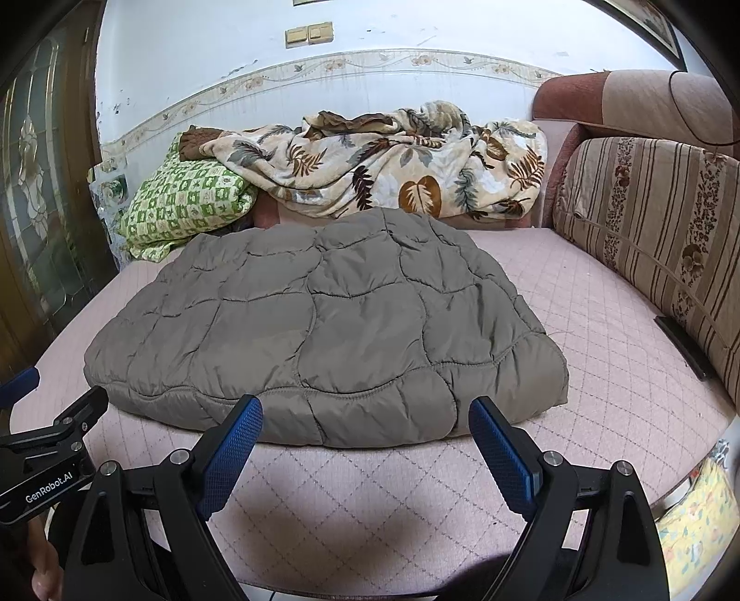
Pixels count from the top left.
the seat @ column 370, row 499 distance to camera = 18.7 centimeters
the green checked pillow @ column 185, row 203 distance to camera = 61.1 centimeters
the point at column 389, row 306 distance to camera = 23.5 centimeters
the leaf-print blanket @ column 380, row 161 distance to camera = 65.1 centimeters
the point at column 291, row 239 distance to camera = 35.4 centimeters
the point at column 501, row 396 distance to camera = 18.3 centimeters
